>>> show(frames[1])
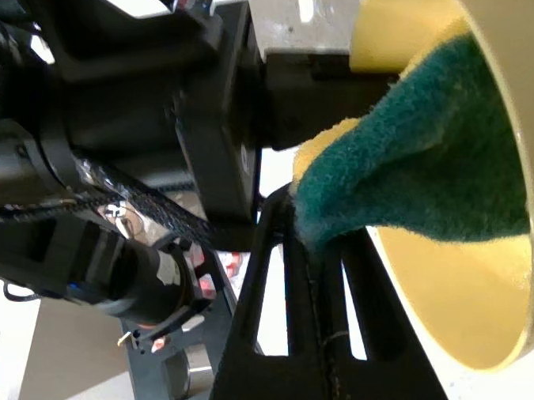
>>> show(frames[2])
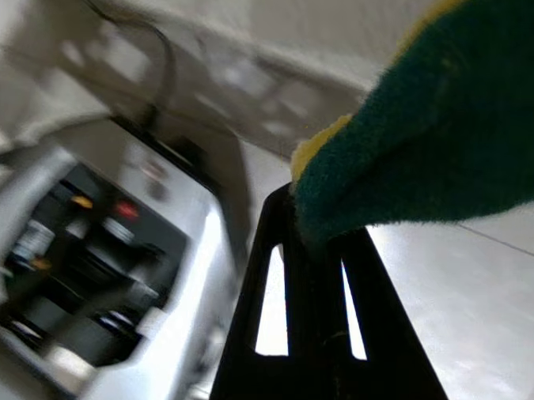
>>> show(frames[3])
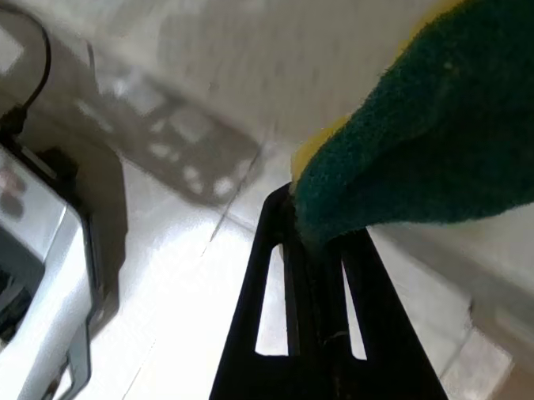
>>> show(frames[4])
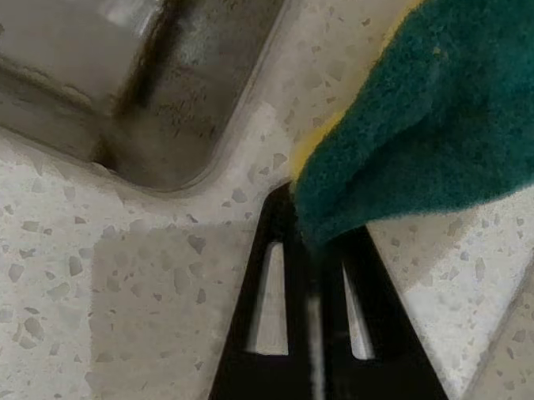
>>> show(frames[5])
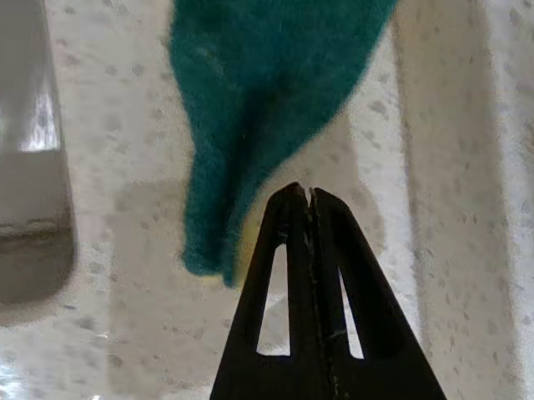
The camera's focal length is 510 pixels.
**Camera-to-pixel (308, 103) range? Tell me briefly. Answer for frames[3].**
The scene depth at pixel (308, 103) is 17.9 centimetres.

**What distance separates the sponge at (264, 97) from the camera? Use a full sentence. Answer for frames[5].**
Relative to the camera, the sponge at (264, 97) sits at a depth of 14.0 centimetres.

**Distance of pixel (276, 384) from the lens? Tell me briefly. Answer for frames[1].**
In camera coordinates, pixel (276, 384) has a depth of 7.9 centimetres.

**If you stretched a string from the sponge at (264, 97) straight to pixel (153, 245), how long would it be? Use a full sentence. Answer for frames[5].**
The distance of the sponge at (264, 97) from pixel (153, 245) is about 5.3 centimetres.

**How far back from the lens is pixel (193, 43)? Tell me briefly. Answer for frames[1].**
Looking through the camera, pixel (193, 43) is about 17.8 centimetres away.

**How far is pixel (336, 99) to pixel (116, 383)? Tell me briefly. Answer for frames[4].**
The straight-line distance between pixel (336, 99) and pixel (116, 383) is 9.2 centimetres.

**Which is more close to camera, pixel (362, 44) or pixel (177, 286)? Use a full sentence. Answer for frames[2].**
Between pixel (362, 44) and pixel (177, 286), the lens is nearest to pixel (362, 44).

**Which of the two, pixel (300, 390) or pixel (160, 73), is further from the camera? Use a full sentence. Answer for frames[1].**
Between pixel (300, 390) and pixel (160, 73), the one lying at greater depth is pixel (160, 73).

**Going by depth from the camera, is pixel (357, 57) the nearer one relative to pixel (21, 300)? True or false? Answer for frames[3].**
True

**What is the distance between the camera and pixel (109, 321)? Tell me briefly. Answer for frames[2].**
In camera coordinates, pixel (109, 321) has a depth of 89.6 centimetres.

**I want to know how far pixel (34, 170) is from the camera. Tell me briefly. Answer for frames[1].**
Measured from the camera, pixel (34, 170) is 20.2 centimetres away.

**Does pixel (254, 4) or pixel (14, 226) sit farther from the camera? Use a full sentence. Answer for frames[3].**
Comparing how far pixel (254, 4) and pixel (14, 226) are from the camera, the farther is pixel (14, 226).

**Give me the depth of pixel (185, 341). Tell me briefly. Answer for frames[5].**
The camera sees pixel (185, 341) at a depth of 14.8 centimetres.

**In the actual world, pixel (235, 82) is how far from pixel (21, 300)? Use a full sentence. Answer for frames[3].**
The direct distance between pixel (235, 82) and pixel (21, 300) works out to 75.0 centimetres.

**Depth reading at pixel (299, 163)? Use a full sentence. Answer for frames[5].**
From where the picture was taken, pixel (299, 163) is about 15.9 centimetres away.

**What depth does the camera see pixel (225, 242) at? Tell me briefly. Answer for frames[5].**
In camera coordinates, pixel (225, 242) has a depth of 14.7 centimetres.

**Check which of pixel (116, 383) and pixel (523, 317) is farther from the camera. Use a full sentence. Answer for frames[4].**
As for pixel (116, 383) and pixel (523, 317), the farther away is pixel (523, 317).

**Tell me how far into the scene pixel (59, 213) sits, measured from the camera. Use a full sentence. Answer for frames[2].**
From where the picture was taken, pixel (59, 213) is about 92.0 centimetres away.

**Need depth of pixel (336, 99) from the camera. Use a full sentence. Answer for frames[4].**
Relative to the camera, pixel (336, 99) sits at a depth of 13.6 centimetres.

